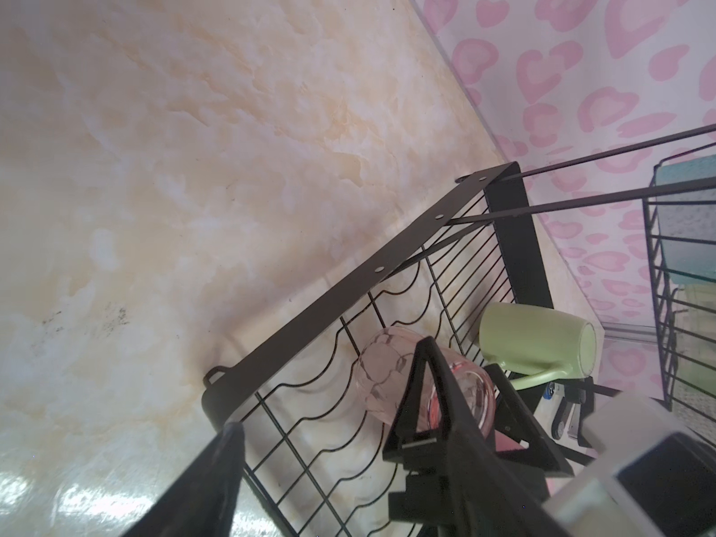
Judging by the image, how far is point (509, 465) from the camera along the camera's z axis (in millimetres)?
181

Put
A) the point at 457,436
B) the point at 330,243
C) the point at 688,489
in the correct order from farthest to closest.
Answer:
the point at 330,243
the point at 688,489
the point at 457,436

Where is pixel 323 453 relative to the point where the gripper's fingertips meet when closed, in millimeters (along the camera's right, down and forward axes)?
(-28, 113, 188)

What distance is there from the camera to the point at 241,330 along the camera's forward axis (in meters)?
0.236

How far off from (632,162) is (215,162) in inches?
22.59

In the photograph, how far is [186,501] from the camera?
6.2 cm

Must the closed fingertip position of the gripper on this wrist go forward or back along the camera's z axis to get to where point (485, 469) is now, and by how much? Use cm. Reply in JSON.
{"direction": "back", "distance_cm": 2.1}

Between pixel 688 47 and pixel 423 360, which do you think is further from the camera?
pixel 688 47

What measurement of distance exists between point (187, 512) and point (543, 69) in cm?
53.3

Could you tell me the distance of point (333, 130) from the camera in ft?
0.961

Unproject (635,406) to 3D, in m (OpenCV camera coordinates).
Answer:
(0.117, 0.054, 0.133)

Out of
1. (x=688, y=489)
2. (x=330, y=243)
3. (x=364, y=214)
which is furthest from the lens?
(x=364, y=214)

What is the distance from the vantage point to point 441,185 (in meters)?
0.398

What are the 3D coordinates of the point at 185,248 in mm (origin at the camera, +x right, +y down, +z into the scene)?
(-125, -14, 212)

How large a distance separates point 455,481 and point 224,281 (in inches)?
7.81

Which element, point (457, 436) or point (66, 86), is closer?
point (457, 436)

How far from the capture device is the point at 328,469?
0.285 metres

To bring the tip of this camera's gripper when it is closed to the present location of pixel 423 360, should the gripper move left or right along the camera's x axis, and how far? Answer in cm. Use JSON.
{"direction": "right", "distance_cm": 5.1}

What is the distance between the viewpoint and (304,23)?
0.275m

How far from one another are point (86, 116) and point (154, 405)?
18.0 cm

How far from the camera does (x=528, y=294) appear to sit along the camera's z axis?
1.509ft

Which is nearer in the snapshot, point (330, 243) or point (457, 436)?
point (457, 436)

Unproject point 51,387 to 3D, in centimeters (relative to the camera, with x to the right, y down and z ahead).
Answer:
(-18.1, 6.5, 16.7)

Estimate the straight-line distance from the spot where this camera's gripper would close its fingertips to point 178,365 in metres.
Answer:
0.168

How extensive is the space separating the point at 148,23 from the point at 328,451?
350mm

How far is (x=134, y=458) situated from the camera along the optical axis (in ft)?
0.630

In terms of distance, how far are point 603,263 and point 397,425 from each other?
68.8 cm
